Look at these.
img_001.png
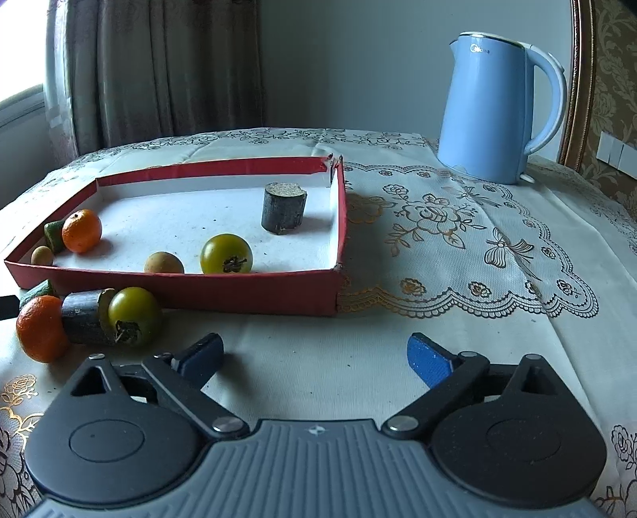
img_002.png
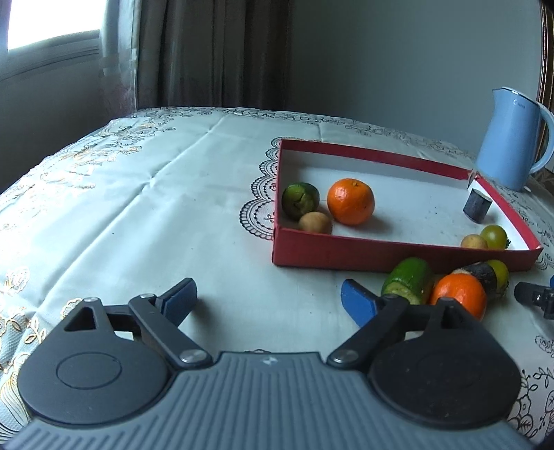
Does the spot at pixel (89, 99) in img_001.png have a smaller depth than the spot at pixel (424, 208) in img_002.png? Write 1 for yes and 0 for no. 0
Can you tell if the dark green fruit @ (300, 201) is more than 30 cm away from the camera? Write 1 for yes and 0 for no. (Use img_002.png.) 0
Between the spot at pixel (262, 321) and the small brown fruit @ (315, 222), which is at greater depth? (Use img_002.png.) The small brown fruit @ (315, 222).
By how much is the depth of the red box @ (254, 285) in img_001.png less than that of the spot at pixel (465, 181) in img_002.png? 16.5 cm.
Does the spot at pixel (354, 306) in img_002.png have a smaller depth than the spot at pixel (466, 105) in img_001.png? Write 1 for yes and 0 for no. 1
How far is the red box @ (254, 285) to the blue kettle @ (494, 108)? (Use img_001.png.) 40.5 cm.
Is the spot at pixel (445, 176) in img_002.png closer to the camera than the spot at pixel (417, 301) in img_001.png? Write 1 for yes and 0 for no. 0
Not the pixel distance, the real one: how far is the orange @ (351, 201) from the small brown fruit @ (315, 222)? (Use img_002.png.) 4.3 cm.
